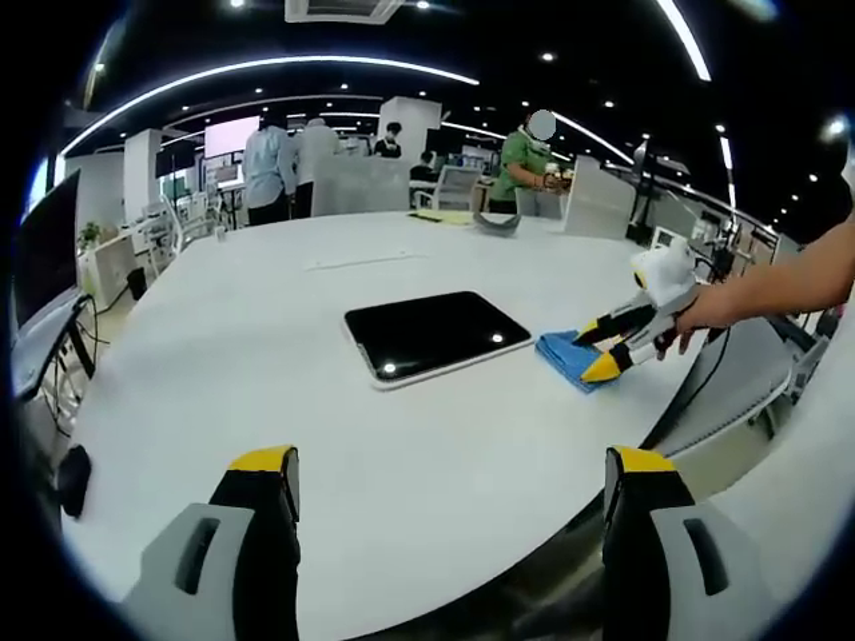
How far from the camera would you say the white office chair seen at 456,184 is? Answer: Roughly 107.8 inches.
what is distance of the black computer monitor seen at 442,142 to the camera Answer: Roughly 150.2 inches.
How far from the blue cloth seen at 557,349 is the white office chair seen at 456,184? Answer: Roughly 111.2 inches.
